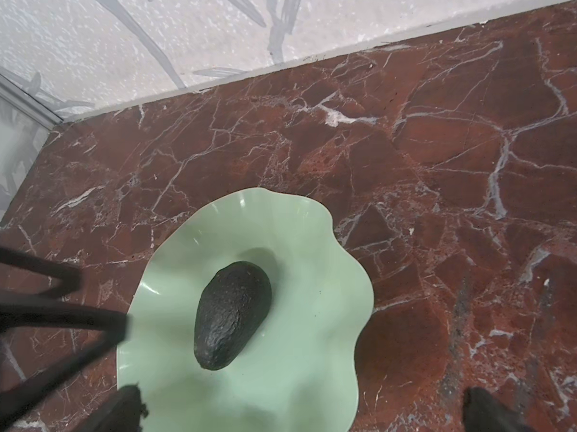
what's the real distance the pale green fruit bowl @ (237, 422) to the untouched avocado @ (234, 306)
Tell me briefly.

Straight line: 8.8 centimeters.

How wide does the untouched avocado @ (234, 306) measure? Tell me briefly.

Around 5.5 centimeters, I'd say.

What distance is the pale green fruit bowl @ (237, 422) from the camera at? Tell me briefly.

Roughly 26.5 centimeters.

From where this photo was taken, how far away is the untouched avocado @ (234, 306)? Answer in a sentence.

It's roughly 27.1 centimeters from the lens.

